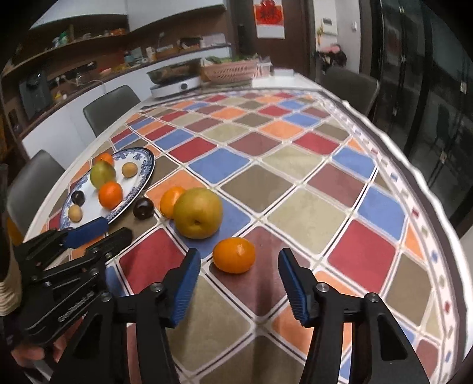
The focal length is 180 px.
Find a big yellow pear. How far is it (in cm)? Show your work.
Location: (197, 213)
Opposite edges: (197, 187), (197, 239)
Apparent size = 239 - 187 = 52 px
True size ≈ 4.8 cm
Depth = focal length × true size / apparent size = 180 × 4.8 / 52 = 16.6 cm
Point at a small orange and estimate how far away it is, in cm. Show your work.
Location: (234, 255)
Opposite edges: (212, 255), (255, 255)
Apparent size = 255 - 212 = 43 px
True size ≈ 3.5 cm
Depth = focal length × true size / apparent size = 180 × 3.5 / 43 = 14.7 cm
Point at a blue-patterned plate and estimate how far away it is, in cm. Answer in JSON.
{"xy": [145, 165], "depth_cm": 26.4}
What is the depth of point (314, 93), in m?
0.514
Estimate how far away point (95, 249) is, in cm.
10.4
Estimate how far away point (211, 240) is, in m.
0.176
